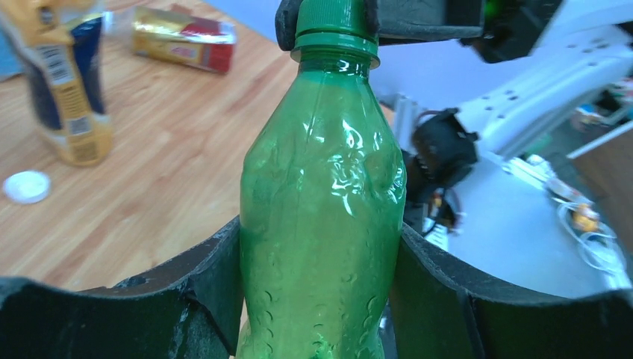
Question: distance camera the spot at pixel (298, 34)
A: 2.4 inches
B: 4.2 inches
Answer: B

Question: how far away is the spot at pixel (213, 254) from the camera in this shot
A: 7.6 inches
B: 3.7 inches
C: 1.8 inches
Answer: B

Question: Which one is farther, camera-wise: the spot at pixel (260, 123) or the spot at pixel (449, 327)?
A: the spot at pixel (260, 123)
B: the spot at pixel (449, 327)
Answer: A

